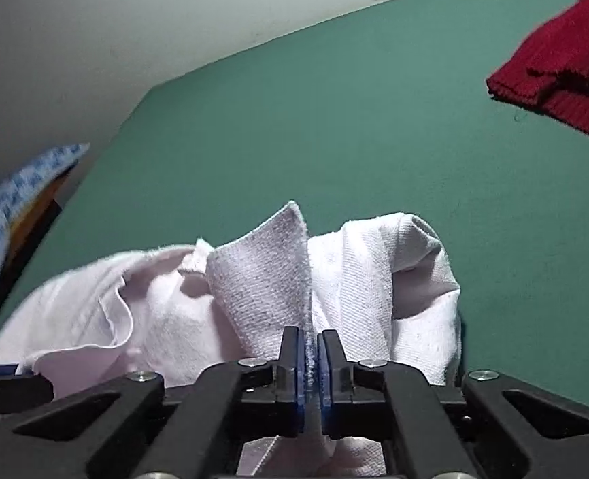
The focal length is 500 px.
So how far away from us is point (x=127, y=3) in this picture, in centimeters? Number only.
65.4
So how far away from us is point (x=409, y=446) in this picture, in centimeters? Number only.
6.6
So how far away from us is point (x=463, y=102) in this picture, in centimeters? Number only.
36.4
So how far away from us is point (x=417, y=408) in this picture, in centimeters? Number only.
7.8
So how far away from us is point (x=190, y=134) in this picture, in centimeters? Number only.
53.5
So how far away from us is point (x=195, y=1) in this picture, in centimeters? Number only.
64.4
